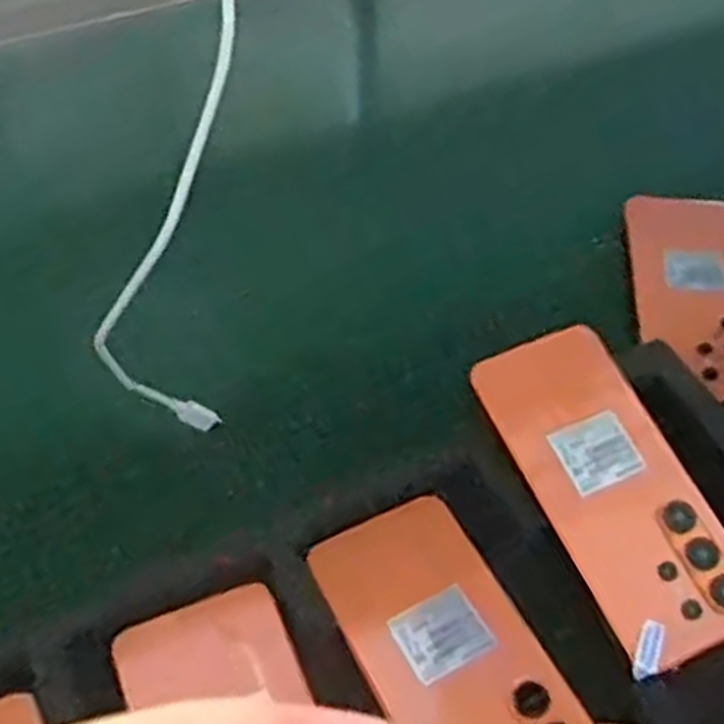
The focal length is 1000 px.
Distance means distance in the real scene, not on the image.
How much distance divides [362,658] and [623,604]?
0.409 ft

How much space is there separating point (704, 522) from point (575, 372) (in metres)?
0.097

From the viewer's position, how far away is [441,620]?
463mm

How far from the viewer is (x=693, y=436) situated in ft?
1.831

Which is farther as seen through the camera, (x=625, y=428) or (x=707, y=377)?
(x=707, y=377)

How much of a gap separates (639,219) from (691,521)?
253mm

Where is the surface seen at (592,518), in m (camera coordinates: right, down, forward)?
(0.113, 0.076, 0.492)

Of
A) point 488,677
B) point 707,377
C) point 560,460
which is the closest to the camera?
point 488,677

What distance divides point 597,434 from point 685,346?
0.145 metres

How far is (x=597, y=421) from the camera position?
1.673ft

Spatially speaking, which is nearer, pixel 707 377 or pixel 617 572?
pixel 617 572

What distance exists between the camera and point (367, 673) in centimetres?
45.2

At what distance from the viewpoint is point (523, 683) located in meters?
0.442

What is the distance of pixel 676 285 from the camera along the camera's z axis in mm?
638

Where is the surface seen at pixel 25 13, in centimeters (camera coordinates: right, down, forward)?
(-36.2, -37.5, 105.3)

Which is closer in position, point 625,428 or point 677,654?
point 677,654

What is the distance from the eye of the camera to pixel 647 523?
0.490m

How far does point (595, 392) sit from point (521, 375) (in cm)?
3.9

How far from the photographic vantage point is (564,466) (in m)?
0.499

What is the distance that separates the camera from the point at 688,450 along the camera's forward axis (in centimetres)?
56.0

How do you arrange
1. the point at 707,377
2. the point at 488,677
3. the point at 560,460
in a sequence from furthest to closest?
the point at 707,377, the point at 560,460, the point at 488,677

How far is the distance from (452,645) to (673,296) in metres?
0.290

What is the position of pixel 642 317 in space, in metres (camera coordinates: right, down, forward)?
(0.177, -0.028, 0.633)
